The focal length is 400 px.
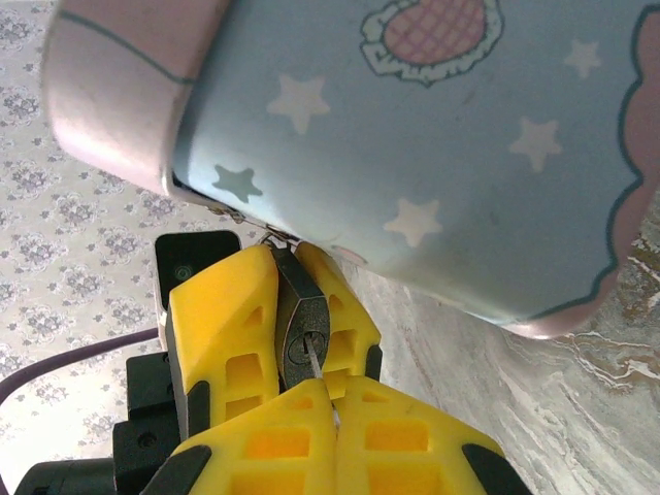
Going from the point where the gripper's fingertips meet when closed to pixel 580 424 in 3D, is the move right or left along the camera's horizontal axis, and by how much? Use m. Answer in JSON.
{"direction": "right", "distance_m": 0.086}

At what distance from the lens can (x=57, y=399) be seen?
64.9 centimetres

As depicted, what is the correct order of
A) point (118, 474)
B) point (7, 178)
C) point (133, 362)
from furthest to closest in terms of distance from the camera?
1. point (7, 178)
2. point (133, 362)
3. point (118, 474)

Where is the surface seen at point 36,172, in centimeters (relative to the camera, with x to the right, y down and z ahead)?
(-47.2, -12.1, 63.8)

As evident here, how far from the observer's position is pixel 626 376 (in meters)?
0.12

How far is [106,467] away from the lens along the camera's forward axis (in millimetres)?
194

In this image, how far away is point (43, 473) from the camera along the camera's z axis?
0.617 ft

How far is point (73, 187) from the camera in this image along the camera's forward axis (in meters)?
0.65

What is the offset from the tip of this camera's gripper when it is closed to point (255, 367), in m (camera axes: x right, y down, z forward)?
(-0.022, -0.003, 0.017)

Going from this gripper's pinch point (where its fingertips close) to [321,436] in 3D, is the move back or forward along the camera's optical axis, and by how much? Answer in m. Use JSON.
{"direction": "back", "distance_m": 0.027}

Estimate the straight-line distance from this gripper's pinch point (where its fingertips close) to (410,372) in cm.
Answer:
25.9

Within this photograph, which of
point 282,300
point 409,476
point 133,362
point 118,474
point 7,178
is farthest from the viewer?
point 7,178

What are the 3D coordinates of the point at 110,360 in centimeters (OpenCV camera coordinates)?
(-36.3, 18.5, 65.8)

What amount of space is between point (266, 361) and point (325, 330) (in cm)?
1.9

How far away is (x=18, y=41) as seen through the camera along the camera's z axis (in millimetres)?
629

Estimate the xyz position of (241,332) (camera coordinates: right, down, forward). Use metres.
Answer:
(-0.023, 0.022, 0.103)

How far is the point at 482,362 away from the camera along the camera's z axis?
0.21 meters

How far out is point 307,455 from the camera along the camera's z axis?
6.2 cm

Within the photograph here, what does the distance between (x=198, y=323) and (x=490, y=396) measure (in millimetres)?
161

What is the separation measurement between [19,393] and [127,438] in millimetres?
682

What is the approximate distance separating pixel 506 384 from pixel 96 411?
696 mm

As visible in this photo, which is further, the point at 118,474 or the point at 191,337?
the point at 118,474

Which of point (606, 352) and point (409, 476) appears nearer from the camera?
point (409, 476)

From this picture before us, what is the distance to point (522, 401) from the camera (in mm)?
174

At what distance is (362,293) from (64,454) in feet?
1.87

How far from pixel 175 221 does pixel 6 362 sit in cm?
34.8

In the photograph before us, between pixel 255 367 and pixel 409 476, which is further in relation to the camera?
pixel 255 367
